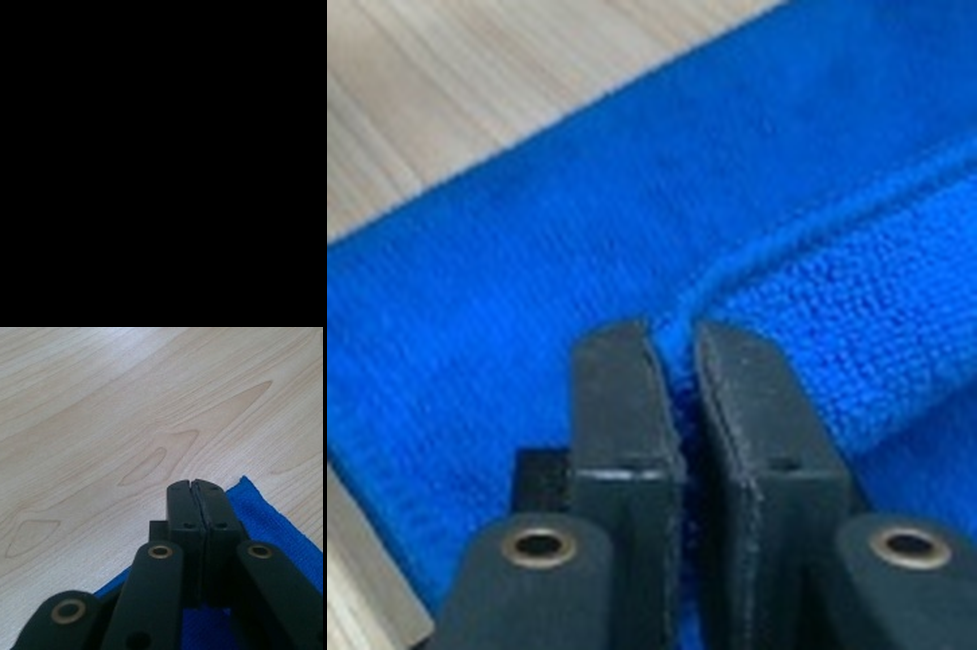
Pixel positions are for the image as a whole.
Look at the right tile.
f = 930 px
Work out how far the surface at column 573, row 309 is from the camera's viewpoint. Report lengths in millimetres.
168 millimetres.
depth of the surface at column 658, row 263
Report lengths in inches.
6.9 inches.
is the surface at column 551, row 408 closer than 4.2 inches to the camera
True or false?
False.
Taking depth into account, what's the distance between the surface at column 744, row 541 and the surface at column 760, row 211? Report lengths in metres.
0.116 metres.
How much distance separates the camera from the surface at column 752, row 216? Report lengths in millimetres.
183 millimetres.
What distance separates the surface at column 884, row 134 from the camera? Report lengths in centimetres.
19.9 centimetres.
